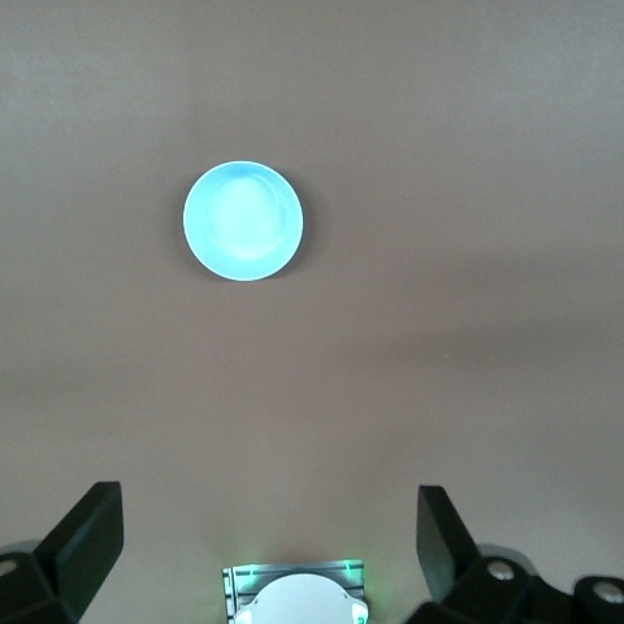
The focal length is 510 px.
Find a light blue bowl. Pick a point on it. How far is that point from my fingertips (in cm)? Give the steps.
Where the fingertips would meet: pixel (274, 497), depth ≈ 16.4 cm
Light blue bowl: pixel (242, 215), depth ≈ 54.5 cm
Ahead = object depth - fingertip depth = 54.5 - 16.4 = 38.1 cm
Right of the fingertips ≈ -6.0 cm
Down from the fingertips ≈ -16.7 cm
Total distance = √(ahead² + right² + down²) = √(38.1² + (-6.0)² + (-16.7)²) = 42.0 cm
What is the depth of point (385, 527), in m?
0.68
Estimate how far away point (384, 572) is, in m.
0.70
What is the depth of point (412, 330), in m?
0.60
